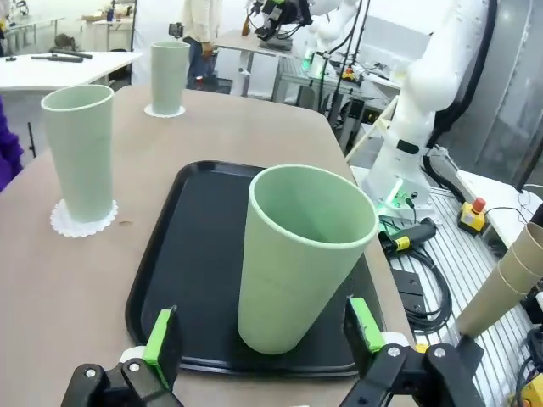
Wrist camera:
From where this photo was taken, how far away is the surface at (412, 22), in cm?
roughly 252.9 centimetres
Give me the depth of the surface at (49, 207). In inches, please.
roughly 13.8 inches
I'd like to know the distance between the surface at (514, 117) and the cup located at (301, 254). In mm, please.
roughly 3193 millimetres
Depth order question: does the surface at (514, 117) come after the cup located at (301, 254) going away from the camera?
yes
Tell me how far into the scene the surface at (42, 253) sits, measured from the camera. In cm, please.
roughly 29.0 centimetres
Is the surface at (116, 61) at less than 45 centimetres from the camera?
no
